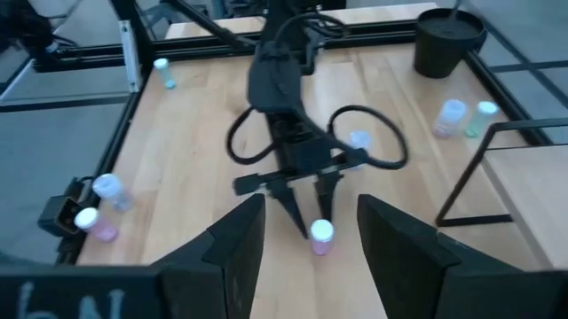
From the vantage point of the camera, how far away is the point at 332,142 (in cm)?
32.1

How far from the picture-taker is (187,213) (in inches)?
17.20

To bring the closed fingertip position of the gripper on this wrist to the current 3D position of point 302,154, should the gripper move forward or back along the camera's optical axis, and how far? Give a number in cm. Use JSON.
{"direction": "forward", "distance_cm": 21.7}

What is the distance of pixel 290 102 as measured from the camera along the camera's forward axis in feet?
1.02

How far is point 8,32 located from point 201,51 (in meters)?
0.41

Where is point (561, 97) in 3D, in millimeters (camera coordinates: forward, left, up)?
(1729, -1696, 361)

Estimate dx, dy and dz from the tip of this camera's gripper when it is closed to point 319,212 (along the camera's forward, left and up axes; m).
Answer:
(0.316, -0.043, -0.064)

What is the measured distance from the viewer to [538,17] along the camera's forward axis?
92.64 inches

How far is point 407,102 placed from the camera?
0.56 metres

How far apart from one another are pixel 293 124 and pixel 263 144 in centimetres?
17.3

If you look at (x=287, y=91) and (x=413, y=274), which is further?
(x=287, y=91)

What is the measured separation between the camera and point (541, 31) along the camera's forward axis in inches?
87.38

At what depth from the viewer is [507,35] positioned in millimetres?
2224

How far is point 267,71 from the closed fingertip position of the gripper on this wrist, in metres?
0.23

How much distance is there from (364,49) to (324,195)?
0.46 m

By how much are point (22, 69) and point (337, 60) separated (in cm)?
288.0

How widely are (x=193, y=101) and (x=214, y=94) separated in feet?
0.15

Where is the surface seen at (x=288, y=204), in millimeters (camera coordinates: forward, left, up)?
(367, -6, -61)

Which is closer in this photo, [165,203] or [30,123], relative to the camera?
[165,203]

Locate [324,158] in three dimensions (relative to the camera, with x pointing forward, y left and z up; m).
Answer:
(0.336, -0.047, -0.001)

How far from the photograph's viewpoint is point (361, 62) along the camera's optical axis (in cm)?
65.0

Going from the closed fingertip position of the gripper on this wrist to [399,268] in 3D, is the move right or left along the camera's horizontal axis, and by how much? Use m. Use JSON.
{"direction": "right", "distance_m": 0.020}

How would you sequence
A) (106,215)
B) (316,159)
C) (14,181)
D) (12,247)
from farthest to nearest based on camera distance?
1. (14,181)
2. (12,247)
3. (106,215)
4. (316,159)

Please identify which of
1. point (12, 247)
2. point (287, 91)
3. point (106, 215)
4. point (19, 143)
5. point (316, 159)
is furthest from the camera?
point (19, 143)

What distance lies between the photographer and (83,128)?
1827 millimetres

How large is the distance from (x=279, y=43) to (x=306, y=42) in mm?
71

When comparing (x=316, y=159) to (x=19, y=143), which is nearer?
(x=316, y=159)
